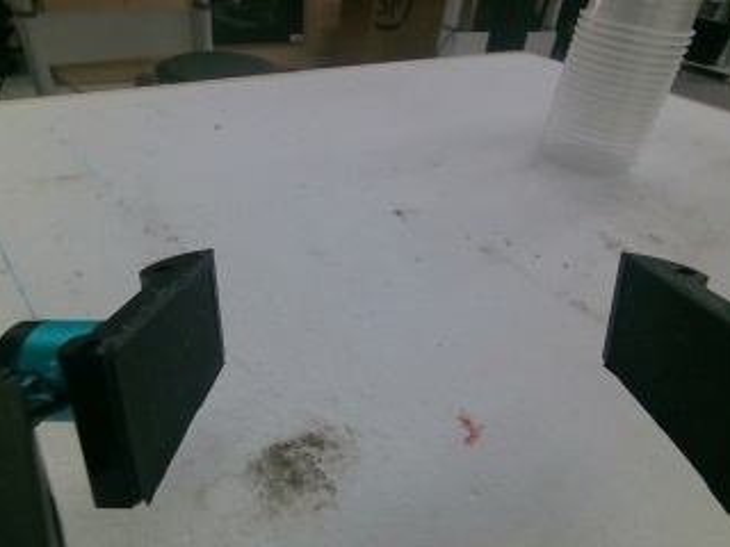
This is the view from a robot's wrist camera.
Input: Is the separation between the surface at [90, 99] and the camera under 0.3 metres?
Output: no
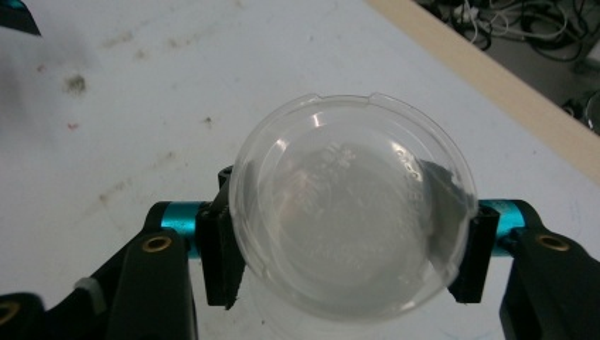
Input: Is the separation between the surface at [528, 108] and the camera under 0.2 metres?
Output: no
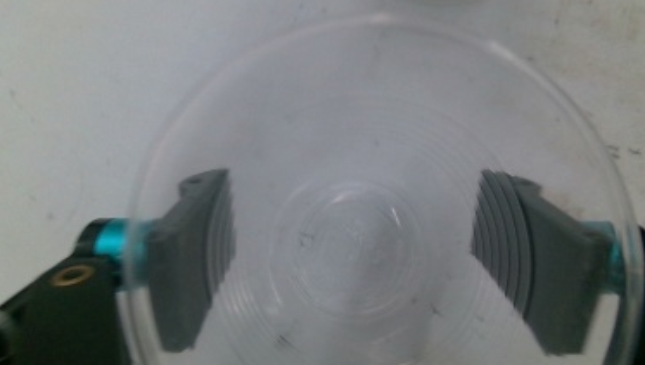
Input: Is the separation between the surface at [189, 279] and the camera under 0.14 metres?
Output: yes
